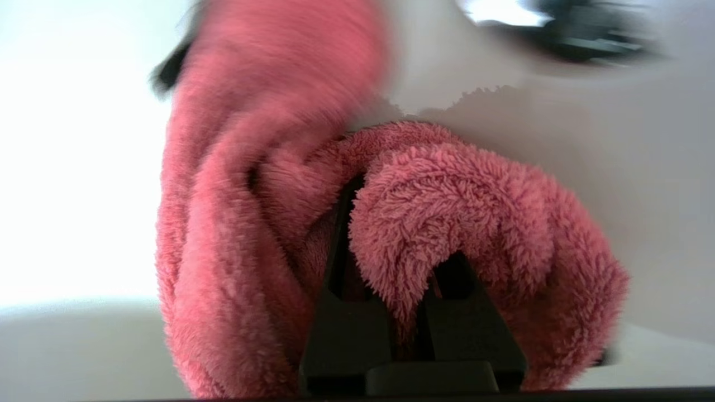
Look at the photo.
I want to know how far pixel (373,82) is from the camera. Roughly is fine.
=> 12 centimetres.
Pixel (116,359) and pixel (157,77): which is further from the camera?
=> Pixel (116,359).
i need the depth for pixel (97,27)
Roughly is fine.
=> 12 centimetres.
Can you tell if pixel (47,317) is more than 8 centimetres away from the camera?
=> Yes.
